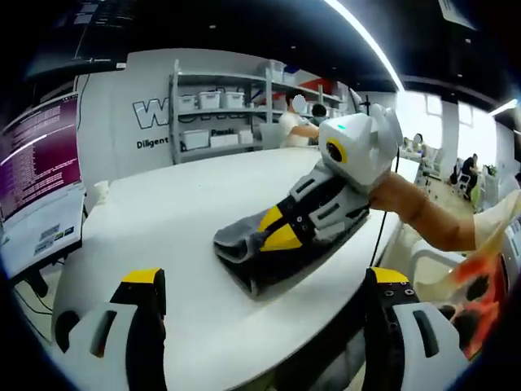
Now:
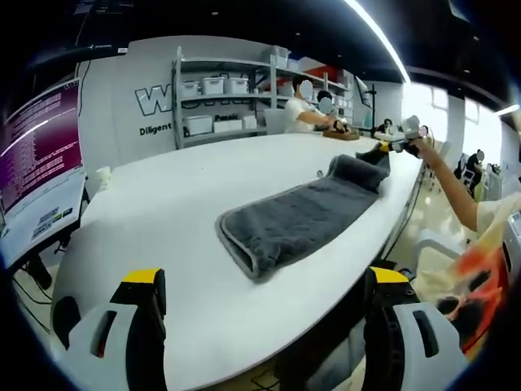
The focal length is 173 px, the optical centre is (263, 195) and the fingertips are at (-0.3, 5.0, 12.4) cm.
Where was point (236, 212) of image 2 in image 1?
[233, 229]
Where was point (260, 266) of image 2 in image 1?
[258, 285]
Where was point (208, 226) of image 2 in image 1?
[206, 245]
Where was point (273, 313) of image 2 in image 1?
[272, 329]
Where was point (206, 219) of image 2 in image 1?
[203, 238]
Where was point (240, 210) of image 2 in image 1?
[237, 227]
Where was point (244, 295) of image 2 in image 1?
[243, 313]
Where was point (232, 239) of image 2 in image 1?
[230, 257]
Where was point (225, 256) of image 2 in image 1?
[224, 274]
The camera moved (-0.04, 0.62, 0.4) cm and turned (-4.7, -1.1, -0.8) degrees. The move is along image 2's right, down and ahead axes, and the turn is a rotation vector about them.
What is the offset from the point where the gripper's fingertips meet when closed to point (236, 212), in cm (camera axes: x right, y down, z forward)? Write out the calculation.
Match in image 1: (233, 229)
Lens distortion: small
Corrected for the turn = (233, 229) rotated by (4.7, 1.1, 0.8) degrees = (236, 214)
Shift in y = 214 - 212 = 2 px, too small to triangulate
Depth by eye ≈ 33.0 cm
Right of the camera = (x - centre x) × depth / focal length = (236 - 263) × 33.0 / 173 = -5.2 cm
Down from the camera = (y - centre y) × depth / focal length = (212 - 195) × 33.0 / 173 = 3.2 cm
Offset = (right, down, depth) - fingertips = (-5.2, 3.2, 33.0) - (-0.3, 5.0, 12.4) = (-4.9, -1.8, 20.6) cm
Between the fingers? no
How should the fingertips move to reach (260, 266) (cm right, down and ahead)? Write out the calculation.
Match in image 1: (258, 285)
Lens distortion: small
Corrected for the turn = (258, 285) rotated by (4.7, 1.1, 0.8) degrees = (260, 268)
Shift in y = 268 - 266 = 2 px, too small to triangulate
Depth by eye ≈ 19.8 cm
Right of the camera ≈ -0.4 cm
Down from the camera ≈ 8.7 cm
Offset = (right, down, depth) - fingertips = (-0.4, 8.7, 19.8) - (-0.3, 5.0, 12.4) = (-0.1, 3.7, 7.4) cm
Between the fingers? no
